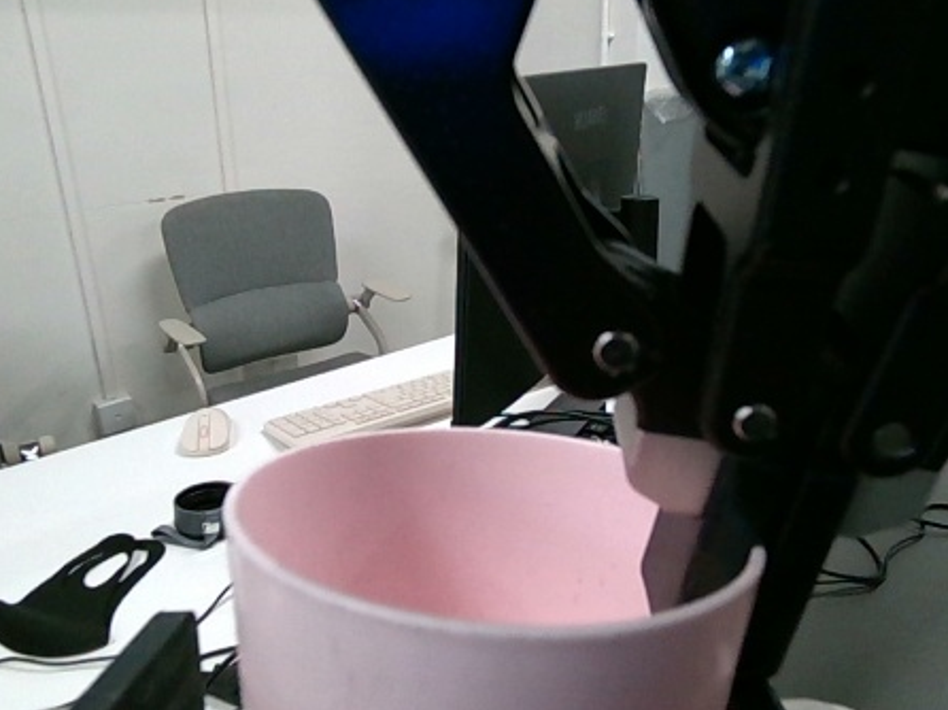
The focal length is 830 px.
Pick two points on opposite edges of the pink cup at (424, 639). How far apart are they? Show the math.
Real size ≈ 6.3 cm
Endpoints: (241, 639), (740, 639)
Size in pixels = 740 − 241 = 499 px
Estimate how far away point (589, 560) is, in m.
0.157
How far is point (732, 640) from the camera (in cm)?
10.3
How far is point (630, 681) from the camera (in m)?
0.092
